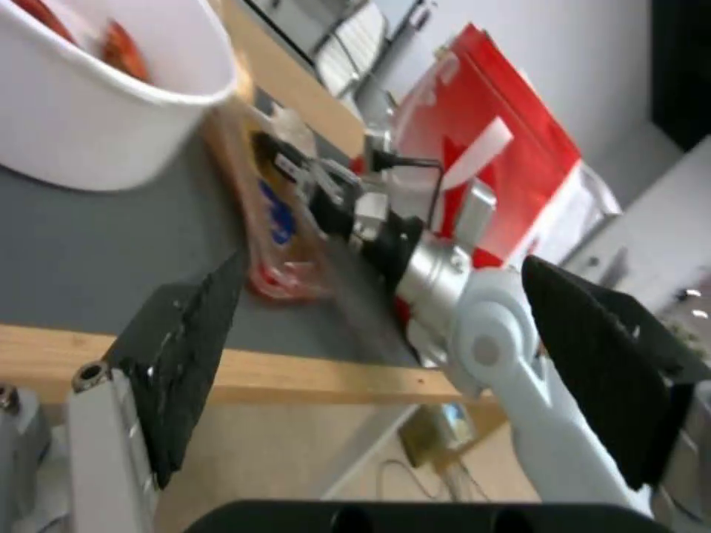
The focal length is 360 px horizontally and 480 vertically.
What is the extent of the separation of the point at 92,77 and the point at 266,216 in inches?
6.43

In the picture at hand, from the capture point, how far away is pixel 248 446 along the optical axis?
125.8 centimetres

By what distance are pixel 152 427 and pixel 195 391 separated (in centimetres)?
1.9

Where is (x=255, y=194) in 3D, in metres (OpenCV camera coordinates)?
(-0.094, -0.051, 0.342)

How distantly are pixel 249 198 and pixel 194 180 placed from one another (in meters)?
0.058

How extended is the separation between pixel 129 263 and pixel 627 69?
507.5cm

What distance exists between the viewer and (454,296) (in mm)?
351

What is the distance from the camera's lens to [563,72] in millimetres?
4157

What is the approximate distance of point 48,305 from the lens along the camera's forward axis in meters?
0.200

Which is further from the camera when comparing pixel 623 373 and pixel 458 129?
pixel 458 129

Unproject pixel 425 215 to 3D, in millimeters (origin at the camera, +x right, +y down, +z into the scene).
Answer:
(92, -50, 471)

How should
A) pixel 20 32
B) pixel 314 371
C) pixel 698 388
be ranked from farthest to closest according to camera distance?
pixel 314 371, pixel 20 32, pixel 698 388

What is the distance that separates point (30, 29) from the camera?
6.61 inches

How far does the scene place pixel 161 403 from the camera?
75 millimetres

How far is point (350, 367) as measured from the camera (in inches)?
15.38

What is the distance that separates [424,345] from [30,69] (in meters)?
0.349

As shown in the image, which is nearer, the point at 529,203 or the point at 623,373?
the point at 623,373

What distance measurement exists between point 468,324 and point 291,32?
334.5 centimetres

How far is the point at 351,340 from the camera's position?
0.420m

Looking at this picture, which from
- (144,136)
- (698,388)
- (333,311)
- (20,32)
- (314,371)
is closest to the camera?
(698,388)

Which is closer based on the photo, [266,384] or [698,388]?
[698,388]

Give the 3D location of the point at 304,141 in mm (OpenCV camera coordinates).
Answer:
(-77, -143, 555)

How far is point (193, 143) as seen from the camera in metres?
0.377
